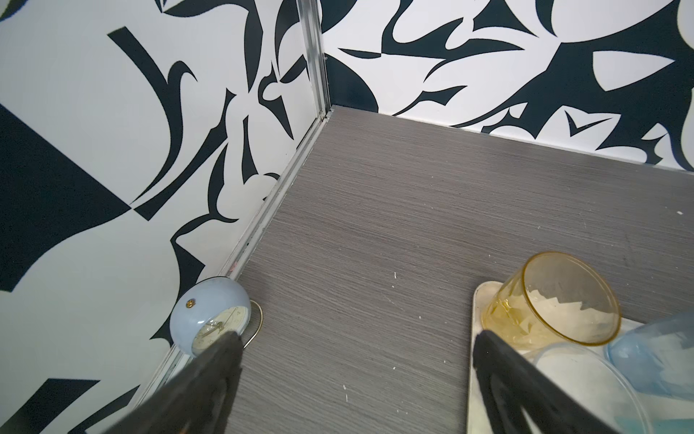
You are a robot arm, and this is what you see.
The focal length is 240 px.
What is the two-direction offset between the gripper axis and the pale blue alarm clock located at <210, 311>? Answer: Left 16.3cm, down 13.6cm
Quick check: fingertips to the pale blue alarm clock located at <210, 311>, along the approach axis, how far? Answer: ~13.9cm
